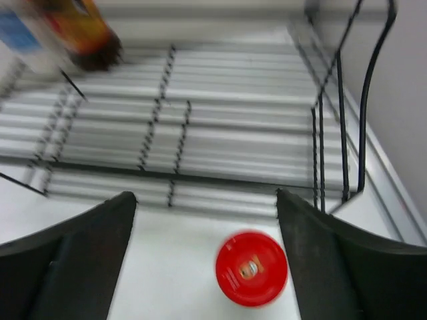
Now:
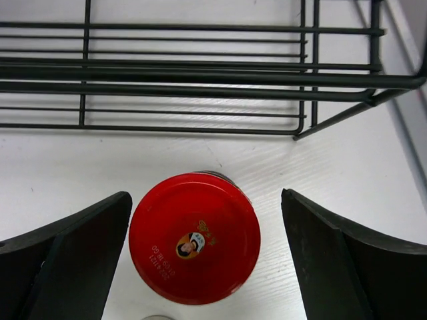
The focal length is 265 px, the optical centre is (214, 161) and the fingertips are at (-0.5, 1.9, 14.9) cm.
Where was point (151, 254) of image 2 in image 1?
[227, 274]
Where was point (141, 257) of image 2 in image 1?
[221, 275]
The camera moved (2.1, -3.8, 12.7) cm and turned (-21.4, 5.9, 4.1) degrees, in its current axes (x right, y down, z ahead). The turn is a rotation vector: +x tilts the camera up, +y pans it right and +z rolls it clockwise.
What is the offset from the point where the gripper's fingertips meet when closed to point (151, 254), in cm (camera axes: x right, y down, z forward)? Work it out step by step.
Match in image 1: (227, 274)
Lens distortion: small
Without the rotation = (227, 274) rotated by (21.4, -5.9, -4.1) degrees = (203, 169)
Parallax in y = 169 - 254 = -85 px
Pixels from centre = 169 - 161 = 8 px
Depth = (focal length * move down - pixels from centre * move ahead) / parallax = (265 * (-3.8) - 8 * 12.7) / (-85) = (-1007 - 101.6) / (-85) = -1108.6 / (-85) = 13.0 cm
Right of the camera = (x - centre x) * depth / focal length = (151 - 214) * 13.0 / 265 = -3.1 cm
Down from the camera = (y - centre y) * depth / focal length = (254 - 161) * 13.0 / 265 = 4.6 cm
Offset = (right, down, depth) - fingertips = (-3.1, 4.6, 13.0) - (-0.5, 1.9, 14.9) = (-2.6, 2.7, -1.9) cm
Between the fingers? maybe
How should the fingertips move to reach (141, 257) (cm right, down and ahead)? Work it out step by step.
Match in image 1: (221, 275)
Lens distortion: small
Without the rotation = (221, 275) rotated by (21.4, -5.9, -4.1) degrees = (198, 170)
Parallax in y = 170 - 257 = -87 px
Pixels from centre = 170 - 161 = 9 px
Depth = (focal length * move down - pixels from centre * move ahead) / parallax = (265 * (-3.8) - 9 * 12.7) / (-87) = (-1007 - 114.3) / (-87) = -1121.3 / (-87) = 12.9 cm
Right of the camera = (x - centre x) * depth / focal length = (141 - 214) * 12.9 / 265 = -3.6 cm
Down from the camera = (y - centre y) * depth / focal length = (257 - 161) * 12.9 / 265 = 4.7 cm
Offset = (right, down, depth) - fingertips = (-3.6, 4.7, 12.9) - (-0.5, 1.9, 14.9) = (-3.1, 2.8, -2.0) cm
Between the fingers? maybe
